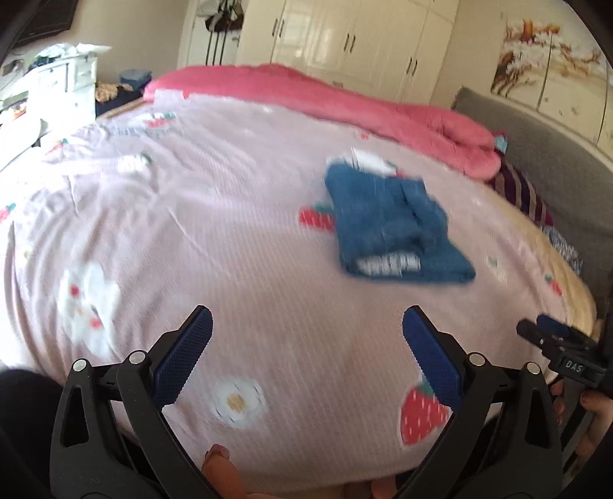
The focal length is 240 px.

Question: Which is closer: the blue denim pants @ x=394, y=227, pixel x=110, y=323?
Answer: pixel x=110, y=323

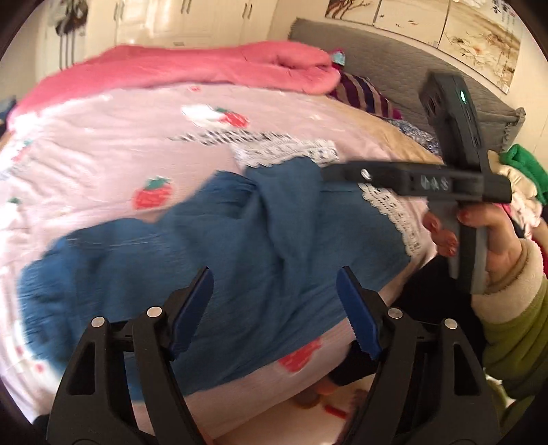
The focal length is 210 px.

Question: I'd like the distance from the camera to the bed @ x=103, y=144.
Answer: about 11.1 inches

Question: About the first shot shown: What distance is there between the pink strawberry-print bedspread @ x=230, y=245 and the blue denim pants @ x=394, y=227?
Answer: about 6.1 inches

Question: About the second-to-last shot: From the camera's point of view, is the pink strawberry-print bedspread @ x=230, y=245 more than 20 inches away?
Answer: no

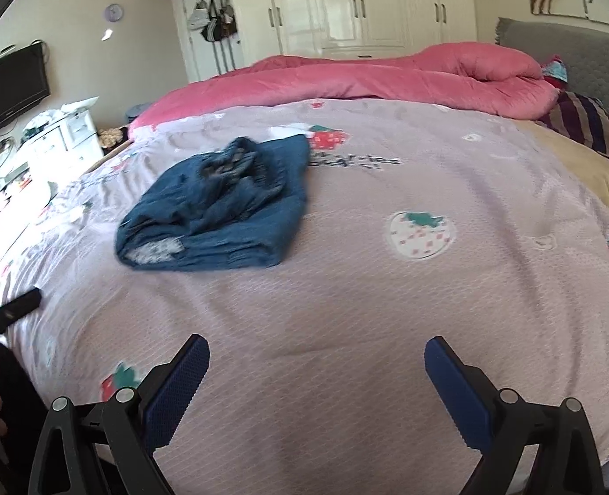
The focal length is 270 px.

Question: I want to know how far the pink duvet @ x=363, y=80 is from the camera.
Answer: about 24.1 inches

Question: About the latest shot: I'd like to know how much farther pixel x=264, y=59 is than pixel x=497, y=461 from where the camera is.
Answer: about 50.8 inches

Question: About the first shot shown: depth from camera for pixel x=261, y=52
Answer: about 76.1 inches

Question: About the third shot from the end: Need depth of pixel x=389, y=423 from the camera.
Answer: about 5.2 inches

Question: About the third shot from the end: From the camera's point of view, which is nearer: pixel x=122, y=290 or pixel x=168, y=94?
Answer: pixel x=122, y=290

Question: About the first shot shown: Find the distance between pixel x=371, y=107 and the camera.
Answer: about 26.8 inches

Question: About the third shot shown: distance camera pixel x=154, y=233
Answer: about 8.7 inches

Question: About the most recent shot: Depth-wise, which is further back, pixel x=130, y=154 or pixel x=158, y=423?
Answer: pixel x=130, y=154

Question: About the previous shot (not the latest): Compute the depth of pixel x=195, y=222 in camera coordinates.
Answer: about 7.5 inches

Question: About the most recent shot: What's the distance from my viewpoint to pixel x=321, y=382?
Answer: about 5.1 inches

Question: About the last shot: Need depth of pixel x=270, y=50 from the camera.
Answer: about 85.7 inches

